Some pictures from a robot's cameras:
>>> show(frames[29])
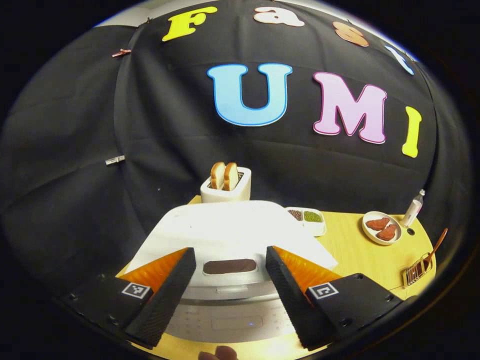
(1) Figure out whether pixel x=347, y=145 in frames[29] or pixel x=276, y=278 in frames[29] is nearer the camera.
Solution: Pixel x=276, y=278 in frames[29]
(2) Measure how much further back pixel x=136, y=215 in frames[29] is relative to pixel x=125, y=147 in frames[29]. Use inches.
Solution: About 5.3 inches
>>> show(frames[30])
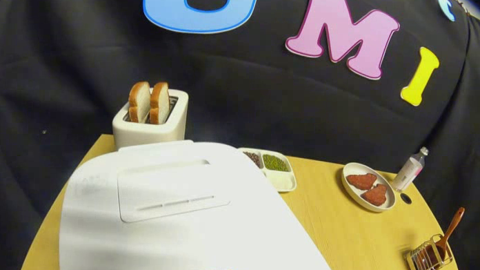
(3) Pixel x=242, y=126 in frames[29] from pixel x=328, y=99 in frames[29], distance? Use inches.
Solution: About 14.2 inches
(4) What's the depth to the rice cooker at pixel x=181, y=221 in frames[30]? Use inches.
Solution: About 7.0 inches
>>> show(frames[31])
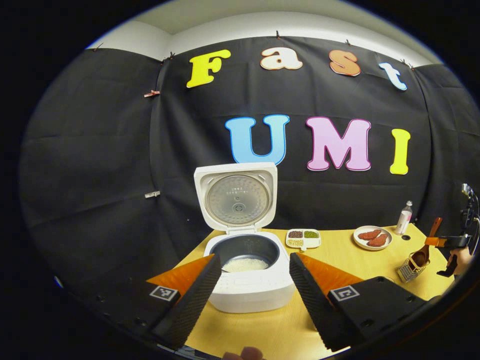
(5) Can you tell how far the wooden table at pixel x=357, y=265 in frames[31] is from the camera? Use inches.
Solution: About 14.8 inches
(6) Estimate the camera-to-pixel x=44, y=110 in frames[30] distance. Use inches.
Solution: About 19.3 inches
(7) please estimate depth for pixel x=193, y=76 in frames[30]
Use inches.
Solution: About 21.7 inches
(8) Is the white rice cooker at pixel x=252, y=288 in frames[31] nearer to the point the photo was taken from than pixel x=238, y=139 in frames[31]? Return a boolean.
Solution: True
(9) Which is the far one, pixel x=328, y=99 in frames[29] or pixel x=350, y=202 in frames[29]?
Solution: Pixel x=350, y=202 in frames[29]
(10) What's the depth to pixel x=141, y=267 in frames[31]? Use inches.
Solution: About 28.7 inches
